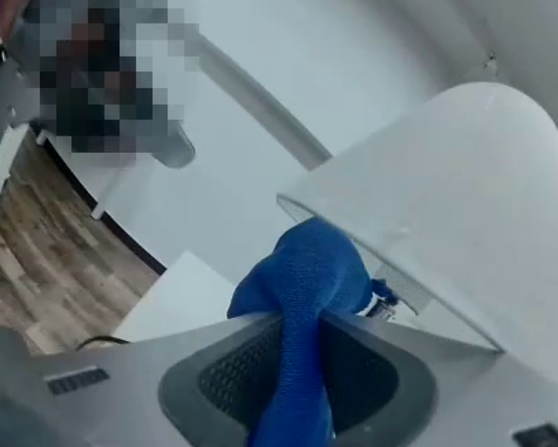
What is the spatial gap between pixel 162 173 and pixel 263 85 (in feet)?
3.06

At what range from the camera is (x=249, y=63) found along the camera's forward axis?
120.8 centimetres

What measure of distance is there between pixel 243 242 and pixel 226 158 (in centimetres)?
61.8

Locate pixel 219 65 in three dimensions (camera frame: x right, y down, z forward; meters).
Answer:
(-0.474, -1.172, 1.308)

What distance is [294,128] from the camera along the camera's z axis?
143.3 centimetres

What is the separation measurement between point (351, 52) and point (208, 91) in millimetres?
1125

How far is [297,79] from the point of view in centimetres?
125.4

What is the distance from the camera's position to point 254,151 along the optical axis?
1.44m

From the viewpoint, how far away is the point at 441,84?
134.8 cm

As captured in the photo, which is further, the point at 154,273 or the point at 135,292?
the point at 154,273

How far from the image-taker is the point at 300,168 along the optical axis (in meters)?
1.49

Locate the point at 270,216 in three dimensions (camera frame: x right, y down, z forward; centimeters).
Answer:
(-6.6, -5.0, 152.1)

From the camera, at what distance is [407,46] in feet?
4.16

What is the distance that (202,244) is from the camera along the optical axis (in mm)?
1502

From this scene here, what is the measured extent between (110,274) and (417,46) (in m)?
3.03

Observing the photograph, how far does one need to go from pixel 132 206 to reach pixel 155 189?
236mm

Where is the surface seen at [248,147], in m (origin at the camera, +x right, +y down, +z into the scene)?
(-0.227, -0.539, 1.435)

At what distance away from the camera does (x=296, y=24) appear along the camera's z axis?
3.869 feet

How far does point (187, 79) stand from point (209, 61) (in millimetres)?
215
